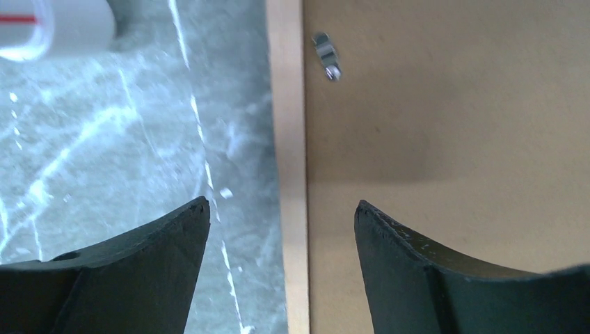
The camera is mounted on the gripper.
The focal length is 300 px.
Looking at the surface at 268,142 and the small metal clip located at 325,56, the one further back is the surface at 268,142.
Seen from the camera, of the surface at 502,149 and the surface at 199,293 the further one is the surface at 199,293.
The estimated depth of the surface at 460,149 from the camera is 163mm.
